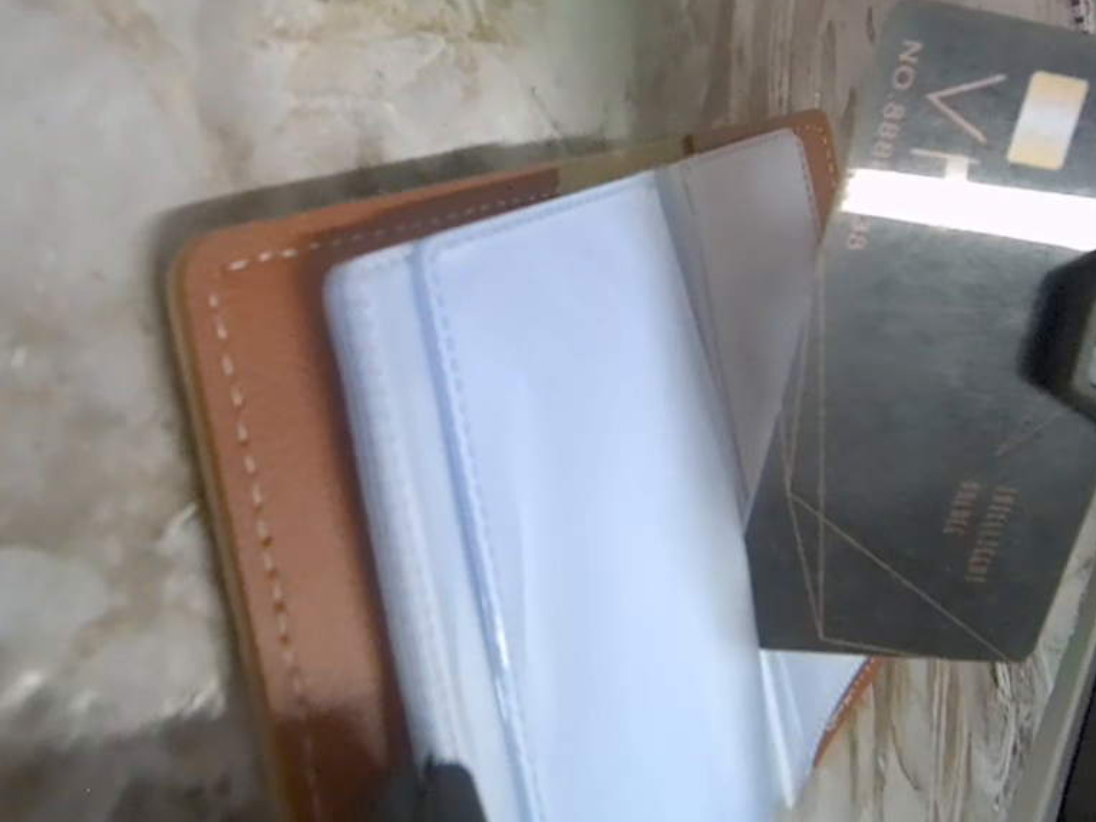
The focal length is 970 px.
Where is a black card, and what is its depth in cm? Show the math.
Pixel: (1033, 139)
Endpoints: (904, 653), (1067, 31)
Span in pixels = √((1067 − 904)² + (653 − 31)²) = 643 px
True span ≈ 8.4 cm
Depth = focal length × true span ÷ span in pixels = 970 × 8.4 ÷ 643 = 12.7 cm
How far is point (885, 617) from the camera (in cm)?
14.2
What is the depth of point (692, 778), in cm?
12.4
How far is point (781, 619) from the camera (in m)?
0.142
